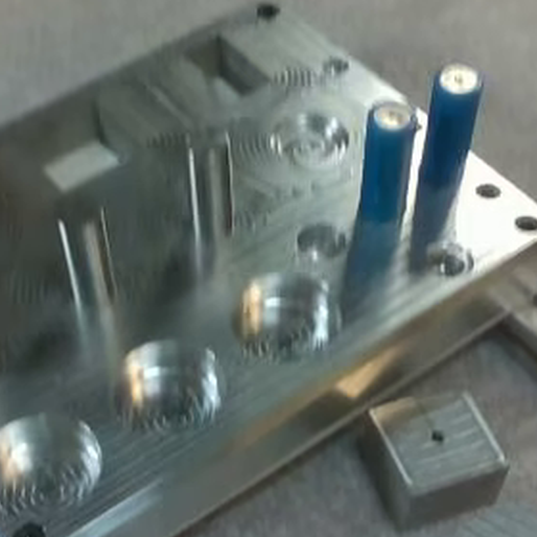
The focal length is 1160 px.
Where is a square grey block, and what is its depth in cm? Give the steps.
Pixel: (430, 451)
Endpoints: (372, 475), (491, 435)
Apparent size = sqrt((491 - 372)^2 + (475 - 435)^2) = 126 px
True size: about 4.4 cm
Distance from the camera = focal length * true size / apparent size = 1160 * 4.4 / 126 = 40.5 cm
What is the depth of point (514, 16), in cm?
58.3
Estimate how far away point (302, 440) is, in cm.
40.3
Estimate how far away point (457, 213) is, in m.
0.433
